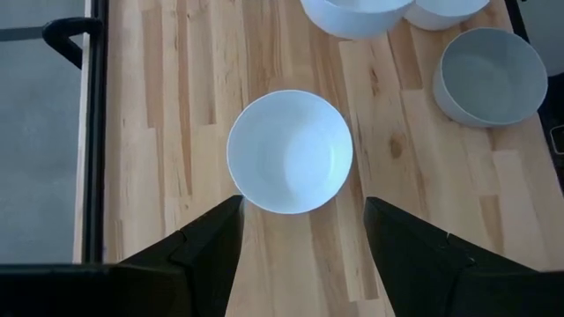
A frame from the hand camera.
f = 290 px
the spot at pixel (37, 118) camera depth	1.423 metres
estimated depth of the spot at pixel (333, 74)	0.501 metres
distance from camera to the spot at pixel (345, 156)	0.377 metres
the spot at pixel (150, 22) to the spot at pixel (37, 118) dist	1.340 metres
